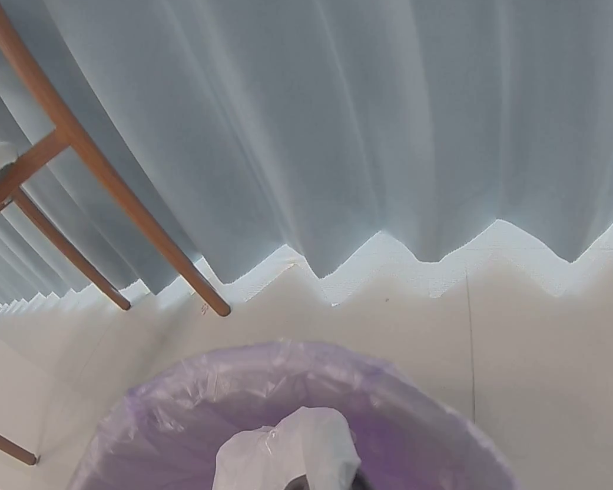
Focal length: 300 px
which farther pixel [358, 200] vs pixel [563, 336] = pixel [358, 200]
pixel [78, 124] depth (from camera) = 314 millimeters
camera range to pixel [275, 159] = 372 millimeters
estimated depth of pixel [59, 367] = 641 millimeters
pixel [327, 116] ↔ pixel [101, 132] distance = 320 millimeters
measured depth of pixel [327, 116] = 370 millimeters
pixel [101, 132] distance from lens = 401 millimeters
